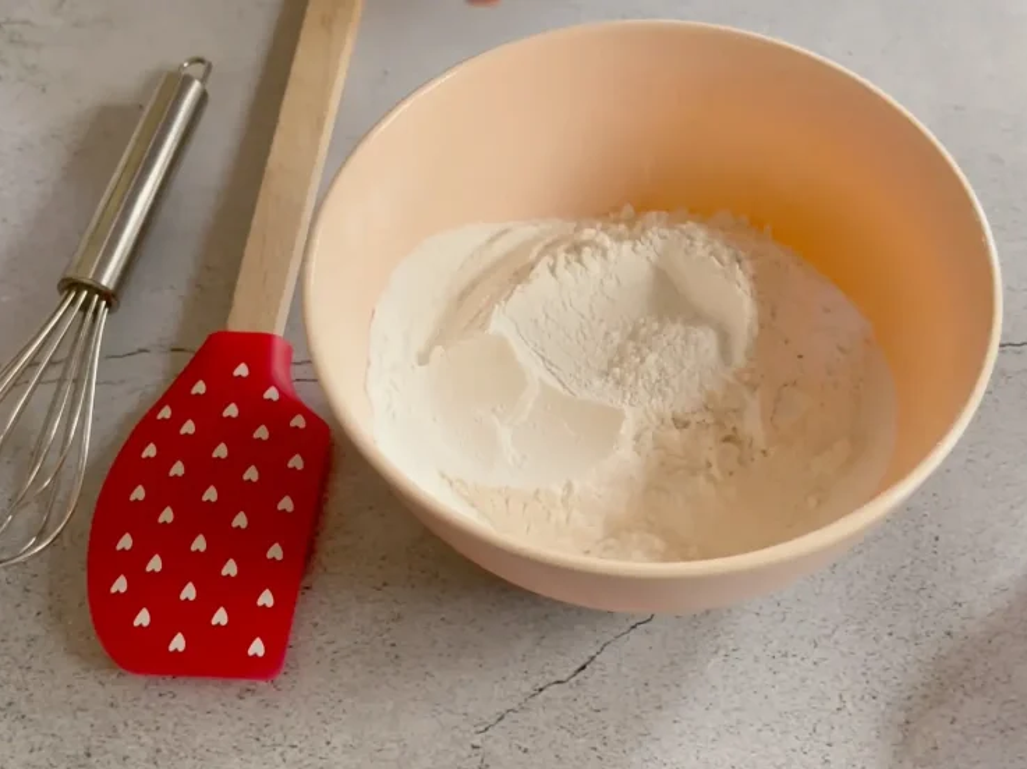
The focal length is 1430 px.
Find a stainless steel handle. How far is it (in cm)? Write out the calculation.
Position in the image: (138, 180)
Opposite edges: (87, 286), (198, 57)
Apparent size = √((198 − 87)² + (286 − 57)²) = 254 px
Actual size ≈ 9.4 cm
Distance from the camera = focal length × actual size / apparent size = 1430 × 9.4 / 254 = 52.9 cm
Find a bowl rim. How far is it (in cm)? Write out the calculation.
Position in the image: (677, 567)
Opposite edges: (300, 270), (969, 418)
Apparent size = √((969 − 300)² + (418 − 270)²) = 685 px
Actual size ≈ 18.3 cm
Distance from the camera = focal length × actual size / apparent size = 1430 × 18.3 / 685 = 38.2 cm
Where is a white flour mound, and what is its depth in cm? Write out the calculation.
Position in the image: (629, 386)
Opposite edges: (372, 351), (893, 420)
Apparent size = √((893 − 372)² + (420 − 351)²) = 526 px
Actual size ≈ 17.4 cm
Distance from the camera = focal length × actual size / apparent size = 1430 × 17.4 / 526 = 47.3 cm
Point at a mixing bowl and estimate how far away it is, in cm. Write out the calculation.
Position in the image: (697, 165)
Opposite edges: (326, 198), (999, 290)
Apparent size = √((999 − 326)² + (290 − 198)²) = 679 px
Actual size ≈ 22.8 cm
Distance from the camera = focal length × actual size / apparent size = 1430 × 22.8 / 679 = 48.0 cm
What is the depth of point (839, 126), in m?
0.48
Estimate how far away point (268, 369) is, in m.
0.49
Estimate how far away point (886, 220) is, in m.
0.48
